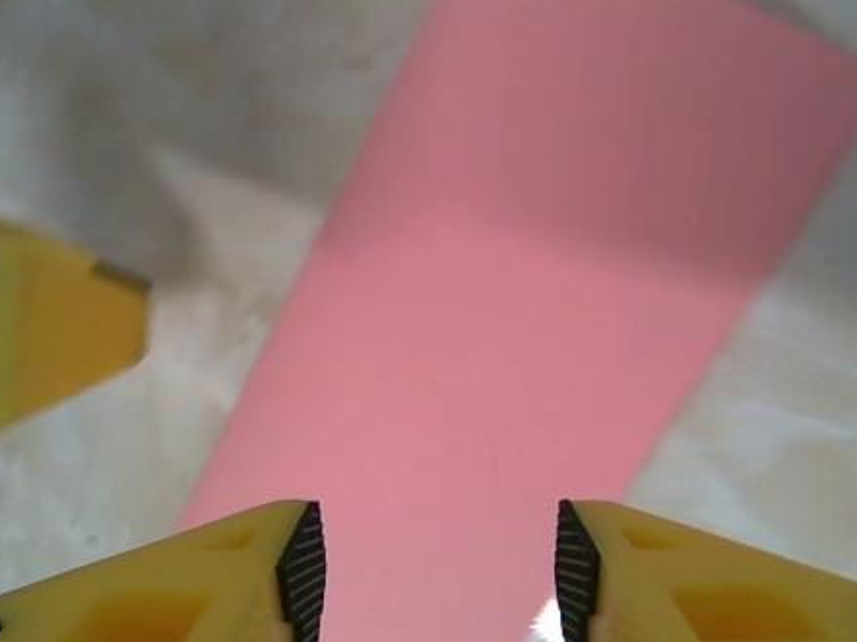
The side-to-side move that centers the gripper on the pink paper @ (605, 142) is 38 mm right.
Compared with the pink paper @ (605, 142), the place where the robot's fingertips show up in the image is lower.
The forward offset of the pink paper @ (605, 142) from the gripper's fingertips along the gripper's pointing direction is 95 mm.
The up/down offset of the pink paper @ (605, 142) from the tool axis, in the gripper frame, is 20 mm up.
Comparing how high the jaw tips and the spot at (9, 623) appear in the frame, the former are higher.
